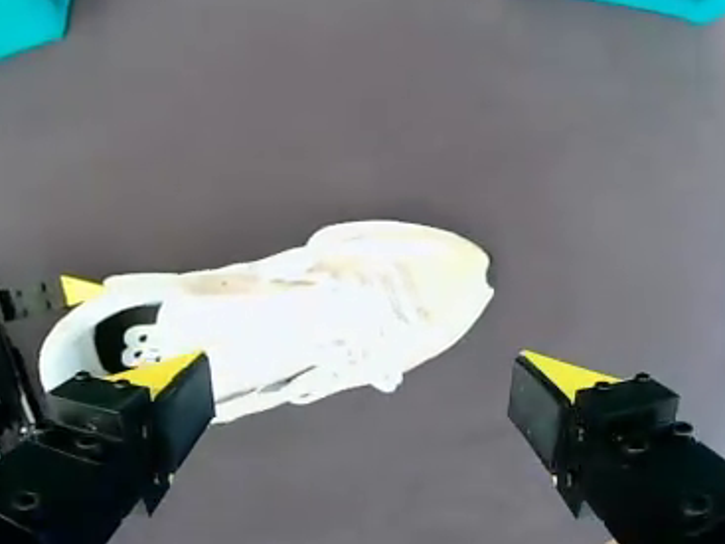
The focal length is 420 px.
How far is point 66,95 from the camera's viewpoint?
0.262 metres

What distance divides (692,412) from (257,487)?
49.8 cm

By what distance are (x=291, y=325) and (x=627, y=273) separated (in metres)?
0.321

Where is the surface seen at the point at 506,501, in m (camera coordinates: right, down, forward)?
(0.136, 0.228, 0.344)

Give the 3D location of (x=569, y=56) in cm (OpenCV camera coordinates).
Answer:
(20.2, -19.9, 32.4)

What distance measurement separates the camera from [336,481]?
31.8 cm

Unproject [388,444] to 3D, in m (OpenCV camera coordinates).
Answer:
(0.020, 0.142, 0.321)

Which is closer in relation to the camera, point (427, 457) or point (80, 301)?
point (80, 301)

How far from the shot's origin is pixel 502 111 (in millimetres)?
317

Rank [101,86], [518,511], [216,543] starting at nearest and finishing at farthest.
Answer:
[101,86], [216,543], [518,511]

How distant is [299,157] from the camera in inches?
11.65

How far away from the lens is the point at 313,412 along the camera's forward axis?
12.23 inches

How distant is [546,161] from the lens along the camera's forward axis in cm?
32.5

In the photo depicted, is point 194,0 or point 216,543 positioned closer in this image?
point 194,0

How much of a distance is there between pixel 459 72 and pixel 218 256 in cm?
24.2

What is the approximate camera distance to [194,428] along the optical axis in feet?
0.337

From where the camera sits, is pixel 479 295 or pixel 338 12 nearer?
pixel 479 295

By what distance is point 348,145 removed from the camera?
30.1cm

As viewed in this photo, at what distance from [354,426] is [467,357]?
10.5 cm

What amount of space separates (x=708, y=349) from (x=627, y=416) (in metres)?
0.492

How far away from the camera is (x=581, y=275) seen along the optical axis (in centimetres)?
33.8

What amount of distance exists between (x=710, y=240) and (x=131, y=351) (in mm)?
584

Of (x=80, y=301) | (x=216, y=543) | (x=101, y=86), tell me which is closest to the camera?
(x=80, y=301)
